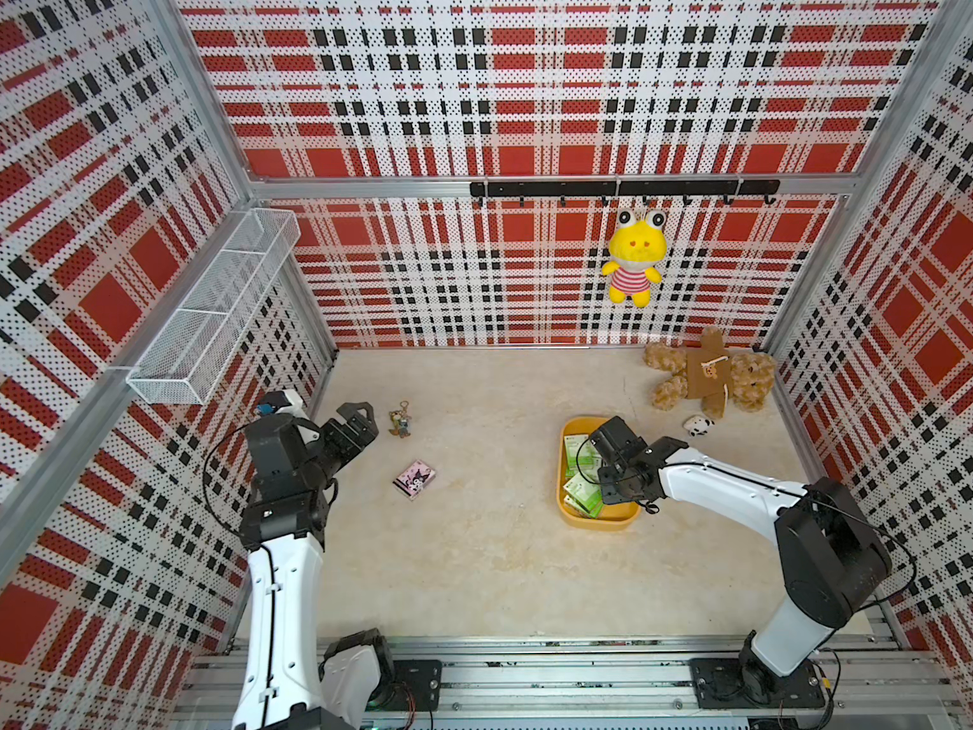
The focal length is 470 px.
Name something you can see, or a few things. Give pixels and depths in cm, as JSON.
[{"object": "small keychain charm", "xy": [401, 426], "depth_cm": 107.0}, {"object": "pink tissue pack", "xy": [417, 476], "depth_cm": 97.2}, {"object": "white wire mesh basket", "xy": [184, 359], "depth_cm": 70.4}]
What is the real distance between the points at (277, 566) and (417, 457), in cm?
54.2
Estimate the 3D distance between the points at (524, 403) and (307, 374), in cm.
56.0
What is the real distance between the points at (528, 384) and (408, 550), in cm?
48.2
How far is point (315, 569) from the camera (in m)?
0.513
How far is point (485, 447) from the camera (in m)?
1.050
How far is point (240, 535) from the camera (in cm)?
52.3
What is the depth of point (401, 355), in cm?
126.6
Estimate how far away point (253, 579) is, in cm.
47.5
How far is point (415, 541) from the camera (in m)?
0.905
